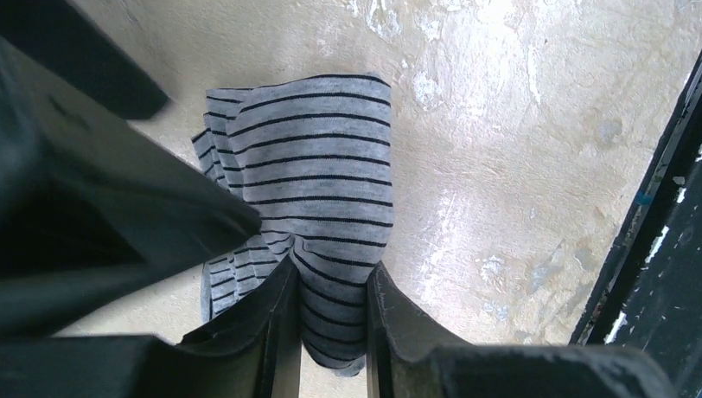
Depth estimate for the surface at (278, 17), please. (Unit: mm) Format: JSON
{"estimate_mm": 141}
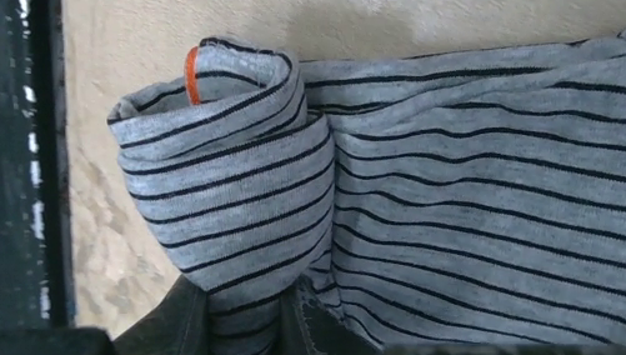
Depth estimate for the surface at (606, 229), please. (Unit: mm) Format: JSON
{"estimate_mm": 113}
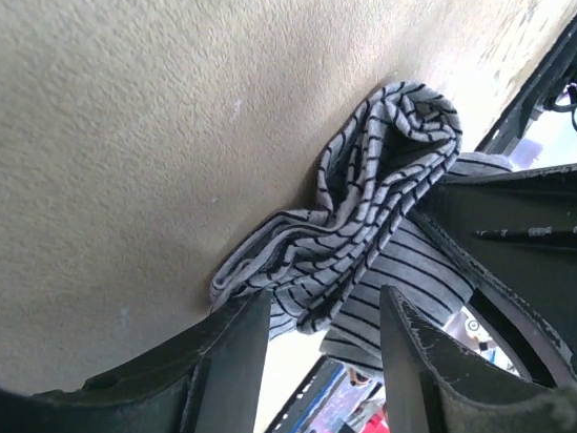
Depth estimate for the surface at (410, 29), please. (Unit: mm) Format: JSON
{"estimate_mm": 134}
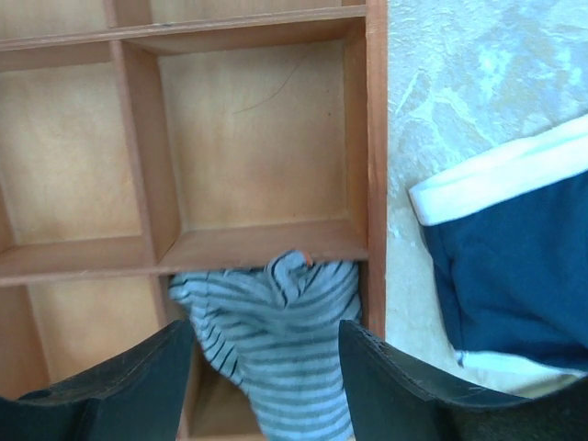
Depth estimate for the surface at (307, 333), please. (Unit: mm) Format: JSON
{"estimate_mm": 159}
